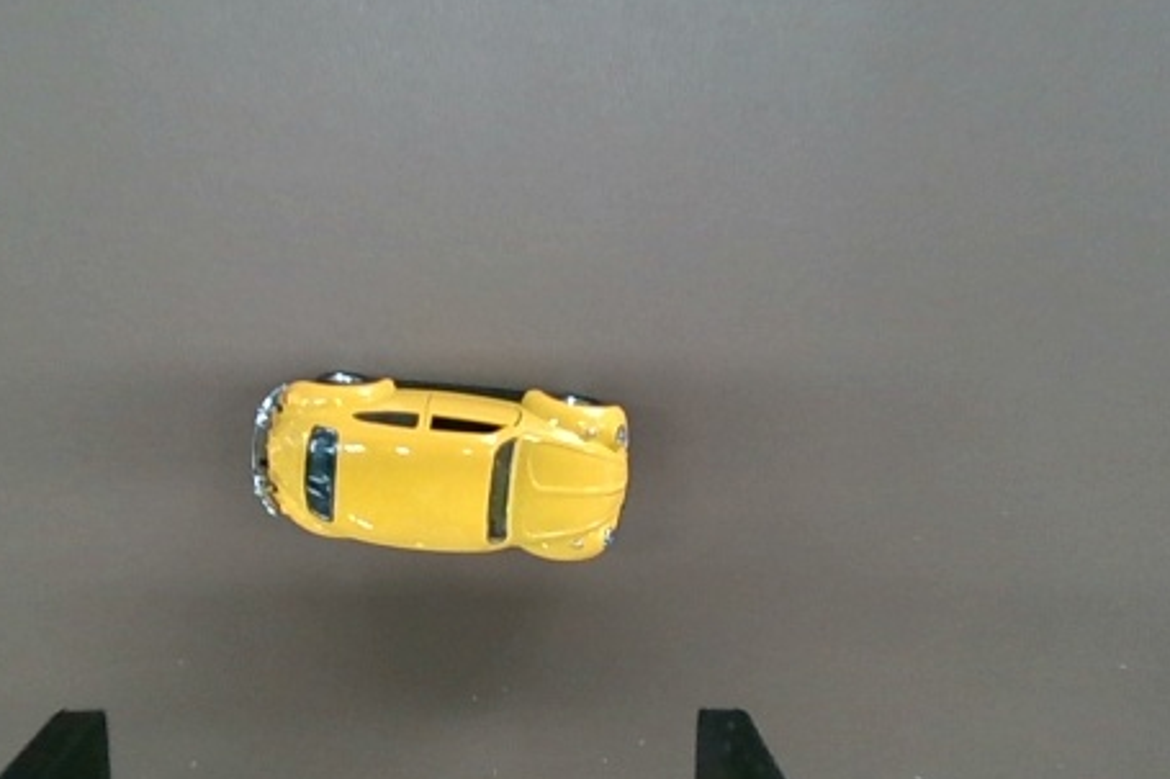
Q1. how far away is the yellow beetle car from the camera in this shot
Answer in inches.
A1. roughly 10.6 inches

Q2. Report the longest visible dimension of the yellow beetle car. Answer in inches.
A2. roughly 4.3 inches

Q3. With the gripper opened to 1.1 inches, will the yellow beetle car fit between the fingers? Write 1 for yes and 0 for no.
A3. 0

